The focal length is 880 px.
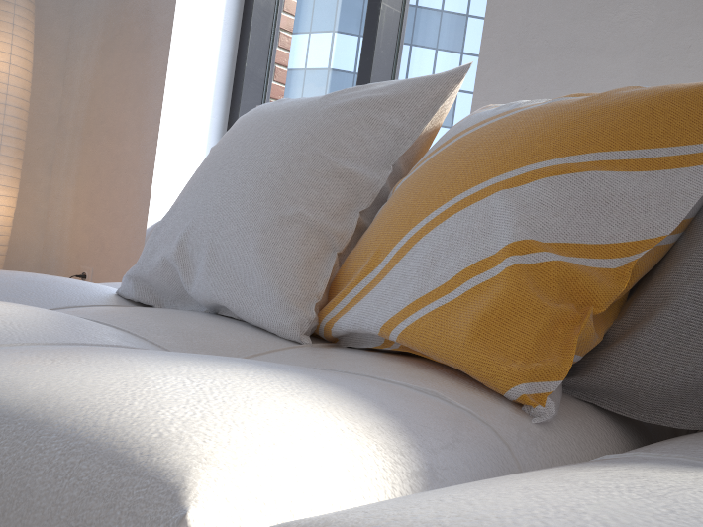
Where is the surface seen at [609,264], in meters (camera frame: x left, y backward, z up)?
(-0.28, -0.96, 0.00)

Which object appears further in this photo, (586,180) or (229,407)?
(586,180)

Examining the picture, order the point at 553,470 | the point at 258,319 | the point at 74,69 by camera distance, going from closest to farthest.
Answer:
the point at 553,470 → the point at 258,319 → the point at 74,69

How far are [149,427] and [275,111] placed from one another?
36.7 inches

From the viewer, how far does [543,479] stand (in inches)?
20.2

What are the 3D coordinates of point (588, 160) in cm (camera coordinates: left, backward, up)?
(-26, -100, 11)

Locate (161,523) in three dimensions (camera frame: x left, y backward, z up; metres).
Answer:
(0.10, -0.44, -0.13)

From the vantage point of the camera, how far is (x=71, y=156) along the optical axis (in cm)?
356

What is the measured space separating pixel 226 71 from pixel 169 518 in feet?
10.5

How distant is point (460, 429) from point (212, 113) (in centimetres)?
288

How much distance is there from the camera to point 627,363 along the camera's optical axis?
3.08 feet

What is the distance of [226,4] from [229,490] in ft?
10.5

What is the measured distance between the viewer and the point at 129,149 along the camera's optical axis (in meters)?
3.34

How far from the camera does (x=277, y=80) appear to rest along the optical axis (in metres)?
3.54

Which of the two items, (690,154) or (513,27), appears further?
(513,27)

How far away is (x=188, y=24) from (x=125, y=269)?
951mm

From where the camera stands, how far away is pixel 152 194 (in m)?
3.25

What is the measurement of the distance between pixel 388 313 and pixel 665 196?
1.07ft

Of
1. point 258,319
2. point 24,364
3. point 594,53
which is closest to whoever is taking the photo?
point 24,364

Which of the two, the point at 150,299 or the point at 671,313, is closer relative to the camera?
the point at 671,313

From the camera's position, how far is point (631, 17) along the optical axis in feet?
7.28

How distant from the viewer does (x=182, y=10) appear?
327cm

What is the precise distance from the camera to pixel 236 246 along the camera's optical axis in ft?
4.07
